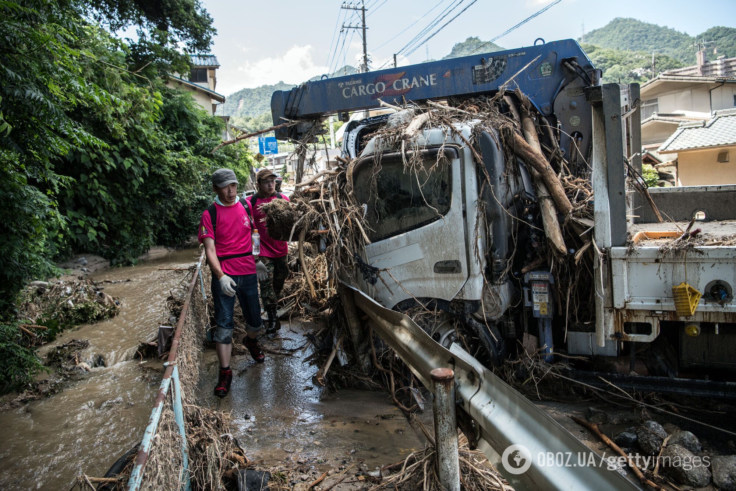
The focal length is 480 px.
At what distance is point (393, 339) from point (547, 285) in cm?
151

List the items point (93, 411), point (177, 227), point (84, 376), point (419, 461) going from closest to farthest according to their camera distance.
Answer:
point (419, 461) → point (93, 411) → point (84, 376) → point (177, 227)

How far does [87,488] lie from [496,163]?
11.6 ft

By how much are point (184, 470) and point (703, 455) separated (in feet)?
10.6

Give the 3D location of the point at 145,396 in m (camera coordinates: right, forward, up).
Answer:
(-2.42, 5.16, -1.63)

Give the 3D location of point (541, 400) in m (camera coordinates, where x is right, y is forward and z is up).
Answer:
(1.50, 4.12, -1.35)

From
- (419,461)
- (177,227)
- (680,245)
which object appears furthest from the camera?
(177,227)

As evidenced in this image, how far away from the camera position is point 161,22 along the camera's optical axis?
17672 millimetres

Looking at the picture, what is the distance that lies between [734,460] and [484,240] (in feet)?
6.99

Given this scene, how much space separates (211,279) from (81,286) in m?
5.55

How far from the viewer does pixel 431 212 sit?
407 centimetres

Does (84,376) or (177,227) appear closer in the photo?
(84,376)

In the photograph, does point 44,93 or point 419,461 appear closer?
point 419,461

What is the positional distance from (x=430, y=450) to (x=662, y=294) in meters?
2.04

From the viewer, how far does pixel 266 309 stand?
20.7 ft

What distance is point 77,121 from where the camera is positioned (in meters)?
10.7

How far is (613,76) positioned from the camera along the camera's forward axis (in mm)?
57281

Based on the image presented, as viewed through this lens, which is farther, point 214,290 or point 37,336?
point 37,336

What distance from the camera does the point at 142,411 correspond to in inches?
190

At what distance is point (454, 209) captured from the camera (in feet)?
13.0

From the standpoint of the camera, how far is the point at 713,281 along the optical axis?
3.19 m

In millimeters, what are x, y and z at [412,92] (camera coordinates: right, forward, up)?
(527, 5605, 1806)

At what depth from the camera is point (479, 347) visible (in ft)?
14.0
